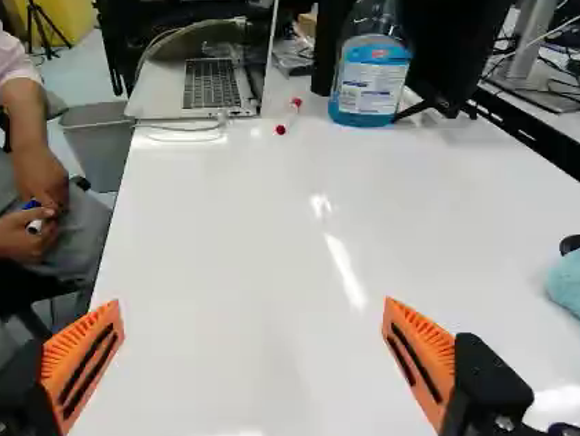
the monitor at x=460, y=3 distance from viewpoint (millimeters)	479
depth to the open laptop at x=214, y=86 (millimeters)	613
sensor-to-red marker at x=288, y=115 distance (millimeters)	562
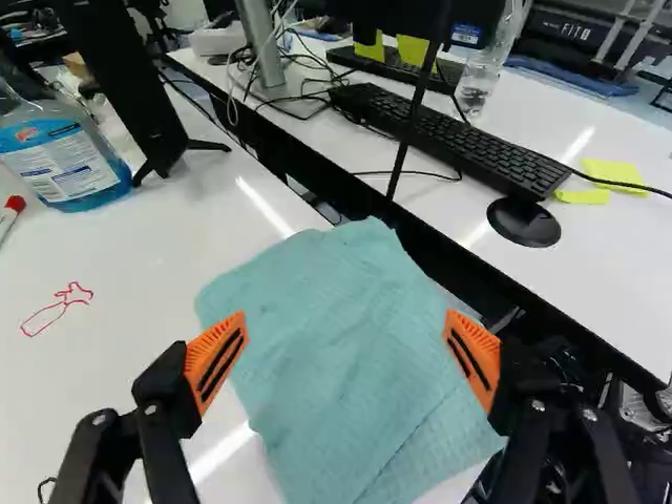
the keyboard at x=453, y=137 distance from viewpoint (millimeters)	396
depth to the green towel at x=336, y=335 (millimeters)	220
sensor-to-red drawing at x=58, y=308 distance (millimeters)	257
